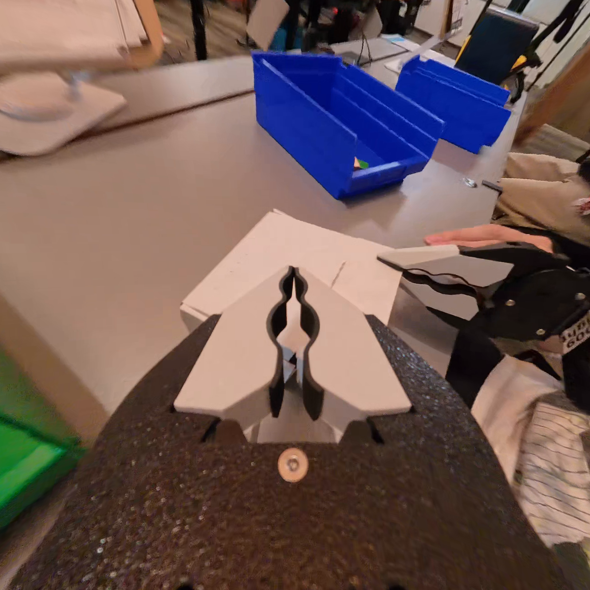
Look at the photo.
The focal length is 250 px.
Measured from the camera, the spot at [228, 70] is 61.9 cm away.
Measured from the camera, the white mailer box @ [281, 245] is 24.0 cm away.
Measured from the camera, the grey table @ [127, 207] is 31.4 cm away.
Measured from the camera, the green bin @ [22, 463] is 13.4 cm away.
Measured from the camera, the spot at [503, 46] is 77.0 cm away.
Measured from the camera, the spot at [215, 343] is 8.4 cm away.
